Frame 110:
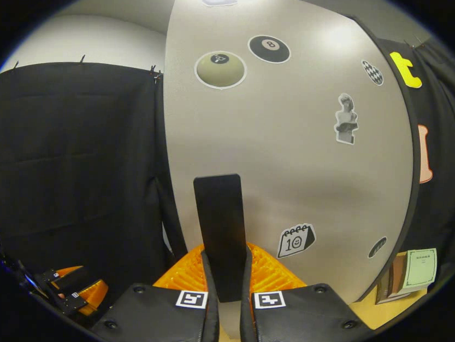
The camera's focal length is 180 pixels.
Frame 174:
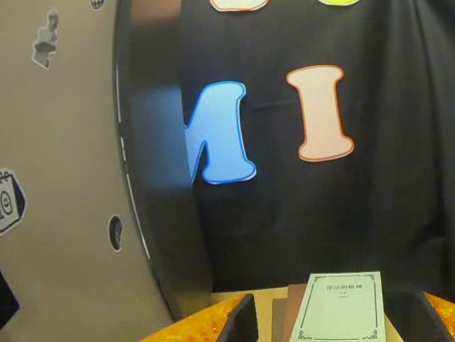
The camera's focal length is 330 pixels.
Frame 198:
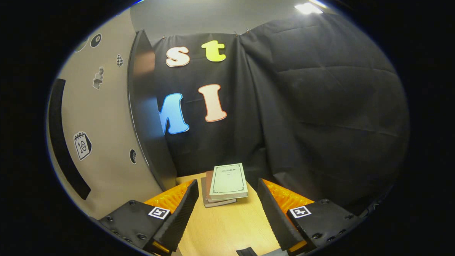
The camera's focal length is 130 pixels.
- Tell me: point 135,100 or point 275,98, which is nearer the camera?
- Point 135,100.
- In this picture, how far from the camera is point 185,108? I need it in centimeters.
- Approx. 77.4cm.
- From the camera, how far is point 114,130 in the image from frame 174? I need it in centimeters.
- Approx. 37.5cm.
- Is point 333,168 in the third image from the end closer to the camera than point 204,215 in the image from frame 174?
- Yep.
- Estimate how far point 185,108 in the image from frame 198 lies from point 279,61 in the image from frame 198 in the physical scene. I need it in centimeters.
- Approx. 70.1cm.
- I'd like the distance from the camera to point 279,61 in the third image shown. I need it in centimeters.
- Approx. 58.7cm.
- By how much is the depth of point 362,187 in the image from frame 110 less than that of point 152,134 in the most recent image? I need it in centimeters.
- 27.8cm.
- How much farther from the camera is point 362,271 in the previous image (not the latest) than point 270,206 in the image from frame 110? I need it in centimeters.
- 69.4cm.
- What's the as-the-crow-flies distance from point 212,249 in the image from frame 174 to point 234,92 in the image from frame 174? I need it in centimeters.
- Approx. 49.2cm.
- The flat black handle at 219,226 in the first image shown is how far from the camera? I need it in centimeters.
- Approx. 10.4cm.
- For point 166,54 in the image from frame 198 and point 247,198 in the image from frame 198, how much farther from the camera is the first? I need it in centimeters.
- Approx. 18.5cm.
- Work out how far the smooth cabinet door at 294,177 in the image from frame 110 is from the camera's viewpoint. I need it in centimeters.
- Approx. 13.8cm.
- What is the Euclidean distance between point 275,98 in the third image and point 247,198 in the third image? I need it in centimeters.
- Approx. 66.5cm.
